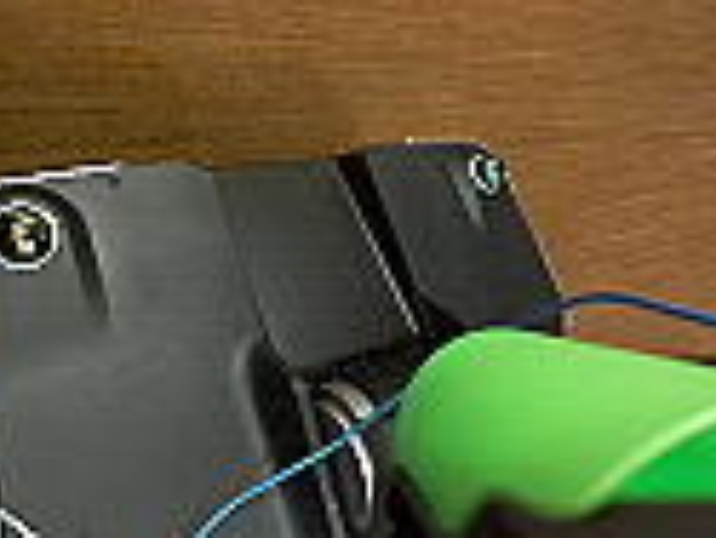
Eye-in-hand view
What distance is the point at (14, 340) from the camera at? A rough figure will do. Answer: ~382mm.
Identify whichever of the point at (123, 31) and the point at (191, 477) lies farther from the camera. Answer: The point at (123, 31).
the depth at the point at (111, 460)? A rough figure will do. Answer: ~387mm.
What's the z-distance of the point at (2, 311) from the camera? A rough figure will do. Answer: ~384mm.
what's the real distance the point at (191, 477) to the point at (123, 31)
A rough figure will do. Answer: ~691mm.
